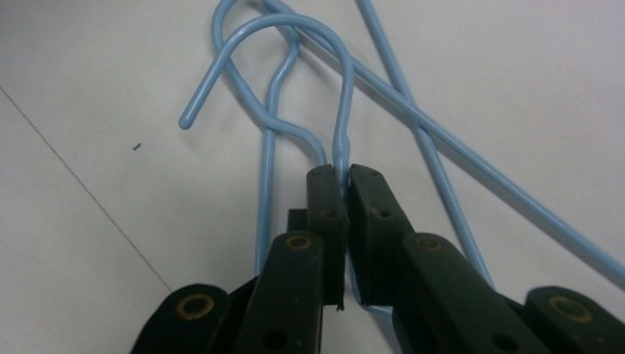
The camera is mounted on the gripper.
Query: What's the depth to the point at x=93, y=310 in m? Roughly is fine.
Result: around 0.11m
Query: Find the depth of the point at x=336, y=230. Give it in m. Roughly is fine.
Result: around 0.07m
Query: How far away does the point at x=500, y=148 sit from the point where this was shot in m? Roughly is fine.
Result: around 0.13m
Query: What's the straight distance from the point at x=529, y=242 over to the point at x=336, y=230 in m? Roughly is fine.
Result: around 0.10m
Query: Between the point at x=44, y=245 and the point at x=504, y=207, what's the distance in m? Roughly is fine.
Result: around 0.18m
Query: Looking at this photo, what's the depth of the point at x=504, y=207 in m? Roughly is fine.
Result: around 0.13m
